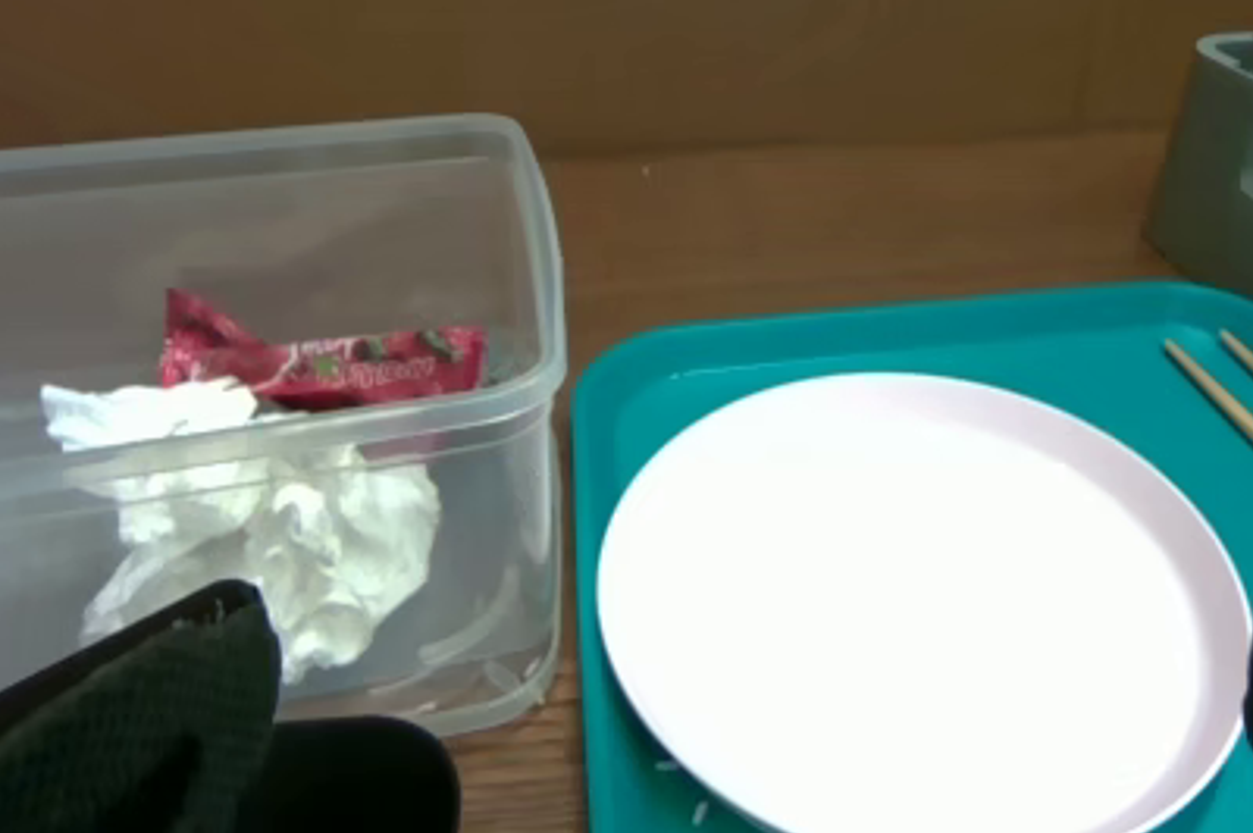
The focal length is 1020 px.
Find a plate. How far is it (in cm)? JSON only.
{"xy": [928, 615], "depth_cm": 30.2}
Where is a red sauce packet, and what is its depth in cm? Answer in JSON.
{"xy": [314, 374], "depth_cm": 34.2}
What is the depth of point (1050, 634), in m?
0.295
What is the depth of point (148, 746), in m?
0.076
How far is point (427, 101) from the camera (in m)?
0.585
